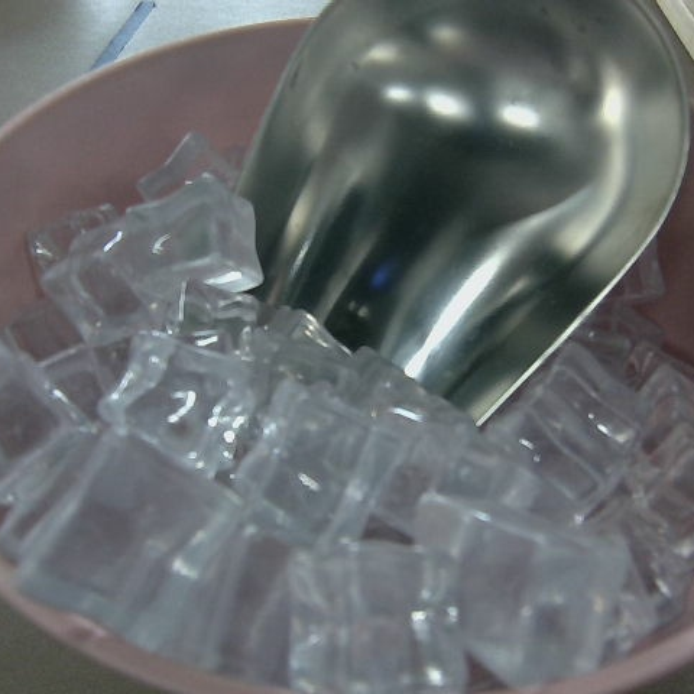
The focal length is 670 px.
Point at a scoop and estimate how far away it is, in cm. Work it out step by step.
Position in the image: (464, 165)
Opposite edges: (292, 60), (636, 256)
Span in the image = √((636 - 292)² + (256 - 60)²) = 396 px
True span ≈ 10.5 cm
Distance from the camera = focal length · true span / span in the image = 670 · 10.5 / 396 = 17.8 cm
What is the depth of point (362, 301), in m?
0.178
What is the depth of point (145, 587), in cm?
8.4
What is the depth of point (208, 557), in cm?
8.9
